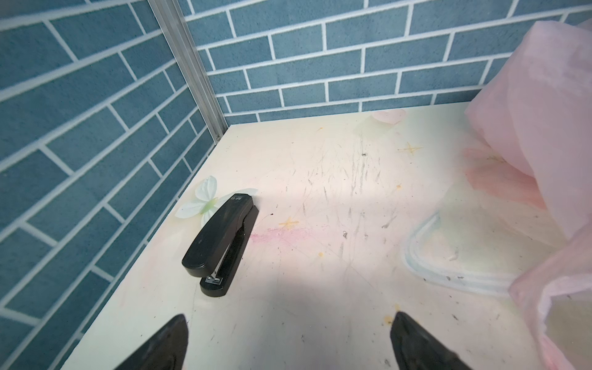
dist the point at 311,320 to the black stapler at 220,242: 10.3 cm.
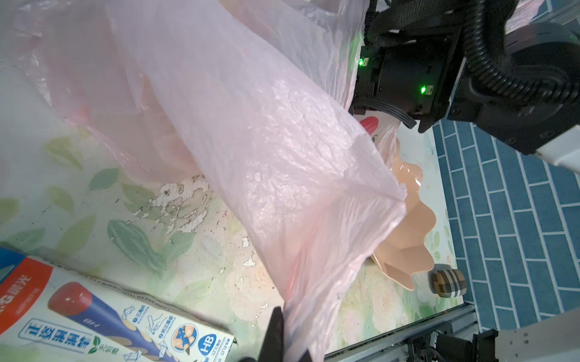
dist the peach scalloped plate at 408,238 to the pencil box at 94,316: 49.0 cm.
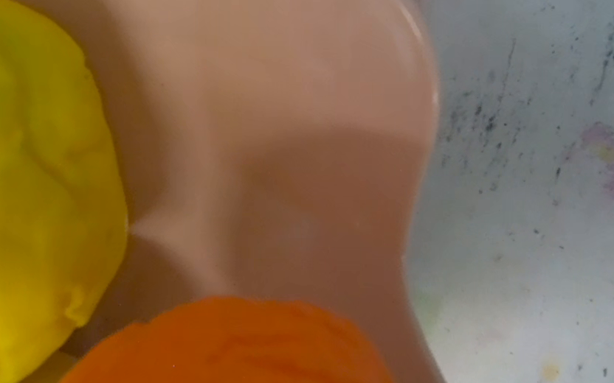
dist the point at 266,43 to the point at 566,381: 15.7 cm.
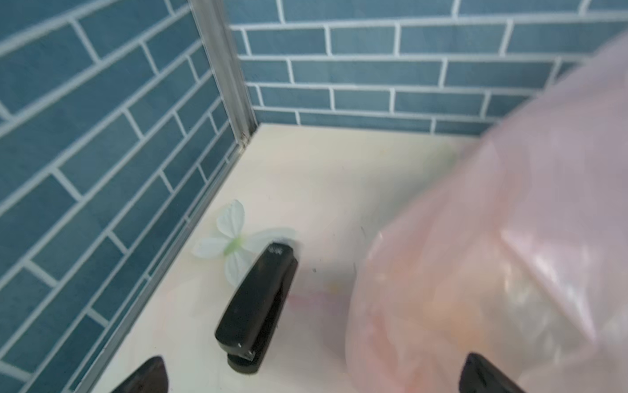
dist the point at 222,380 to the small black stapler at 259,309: 6.7 cm.
